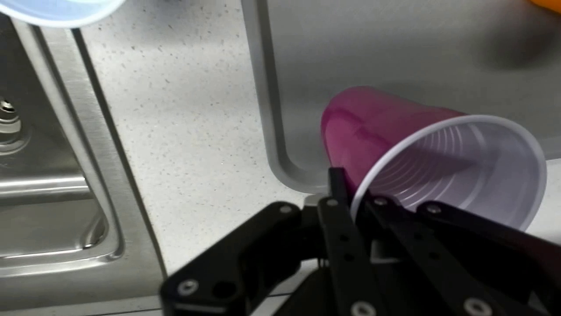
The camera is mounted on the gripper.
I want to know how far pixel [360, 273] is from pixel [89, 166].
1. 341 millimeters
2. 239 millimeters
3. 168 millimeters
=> 1
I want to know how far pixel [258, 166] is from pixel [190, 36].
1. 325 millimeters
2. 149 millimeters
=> 2
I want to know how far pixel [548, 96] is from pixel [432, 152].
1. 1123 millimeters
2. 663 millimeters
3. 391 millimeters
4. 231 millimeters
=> 4
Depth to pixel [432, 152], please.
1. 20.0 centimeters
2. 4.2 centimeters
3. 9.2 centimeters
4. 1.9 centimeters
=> 1
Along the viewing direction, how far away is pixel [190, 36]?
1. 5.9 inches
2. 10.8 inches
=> 2
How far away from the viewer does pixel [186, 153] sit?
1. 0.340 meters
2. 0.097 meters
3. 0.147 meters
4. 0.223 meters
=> 1
